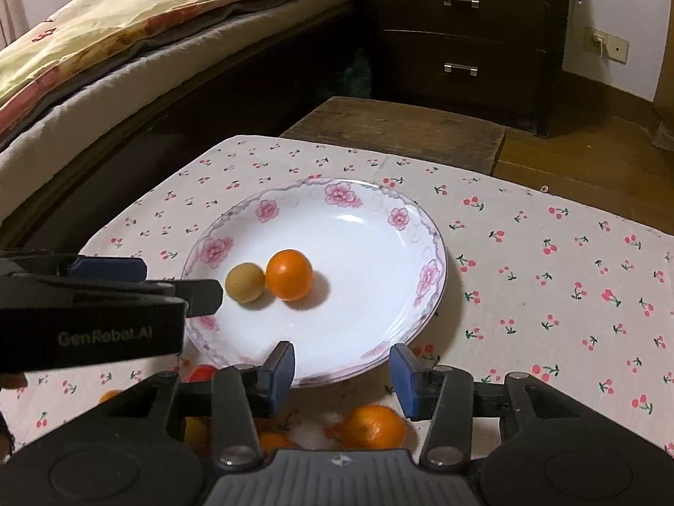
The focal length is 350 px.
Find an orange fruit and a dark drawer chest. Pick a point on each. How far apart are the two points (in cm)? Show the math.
Orange fruit: at (288, 269), depth ≈ 22.7 cm
Dark drawer chest: at (465, 33), depth ≈ 73.0 cm
Difference in the image plane ≈ 70.7 cm
Depth difference = 73.0 − 22.7 = 50.3 cm
Distance = √(difference in the image plane² + depth difference²) = √(70.7² + 50.3²) = 86.8 cm
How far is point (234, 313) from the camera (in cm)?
24.1
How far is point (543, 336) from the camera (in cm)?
20.8
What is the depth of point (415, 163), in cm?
34.9
